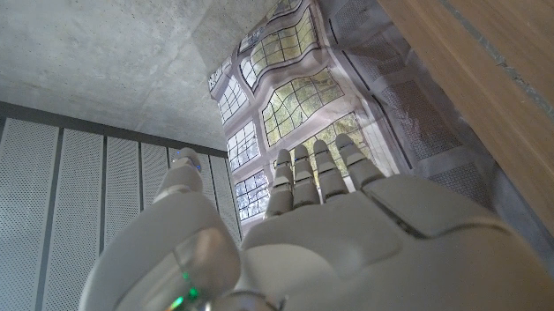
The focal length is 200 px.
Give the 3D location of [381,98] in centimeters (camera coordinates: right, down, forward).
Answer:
(29.8, -15.0, 57.3)

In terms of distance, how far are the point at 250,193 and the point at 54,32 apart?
40.71 inches

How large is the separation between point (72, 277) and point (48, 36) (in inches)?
39.70

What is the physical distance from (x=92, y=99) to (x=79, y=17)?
0.465m

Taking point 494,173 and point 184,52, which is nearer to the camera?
point 494,173

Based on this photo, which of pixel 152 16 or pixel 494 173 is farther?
pixel 152 16

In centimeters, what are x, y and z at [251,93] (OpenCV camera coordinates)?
(-11.7, -26.1, 90.5)

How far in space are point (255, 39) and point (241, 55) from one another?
0.097 meters

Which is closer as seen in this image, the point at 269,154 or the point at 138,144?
the point at 269,154

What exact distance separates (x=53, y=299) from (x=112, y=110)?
3.041ft

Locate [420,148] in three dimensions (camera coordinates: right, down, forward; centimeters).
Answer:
(35.7, -1.6, 50.0)

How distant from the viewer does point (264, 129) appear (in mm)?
840

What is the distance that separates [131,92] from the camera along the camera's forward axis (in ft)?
3.759

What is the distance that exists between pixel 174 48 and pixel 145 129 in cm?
68.6

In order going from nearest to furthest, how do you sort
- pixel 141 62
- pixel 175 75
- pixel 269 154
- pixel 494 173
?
pixel 494 173 → pixel 269 154 → pixel 141 62 → pixel 175 75

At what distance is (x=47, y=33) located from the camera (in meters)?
0.801

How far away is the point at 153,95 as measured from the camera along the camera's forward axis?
1.200 metres

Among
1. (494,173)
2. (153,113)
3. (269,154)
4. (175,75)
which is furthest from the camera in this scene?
(153,113)

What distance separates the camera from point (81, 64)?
93.6 centimetres

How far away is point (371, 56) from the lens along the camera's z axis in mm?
625

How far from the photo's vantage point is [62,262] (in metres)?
0.900

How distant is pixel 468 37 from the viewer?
323 mm

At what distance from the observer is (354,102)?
599 mm
